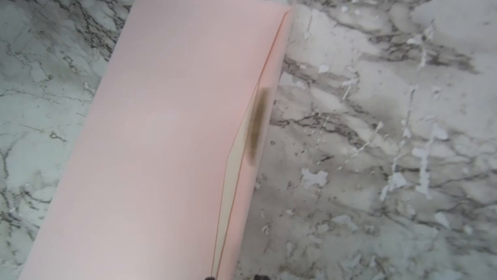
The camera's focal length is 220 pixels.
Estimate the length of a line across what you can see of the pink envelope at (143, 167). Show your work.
Actual size ≈ 11.0 cm
Endpoints: (76, 142), (248, 208)
Size in the image = √((248 - 76)² + (208 - 142)²) = 184 px
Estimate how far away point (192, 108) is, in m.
0.135
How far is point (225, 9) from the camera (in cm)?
15.0
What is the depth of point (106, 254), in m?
0.117
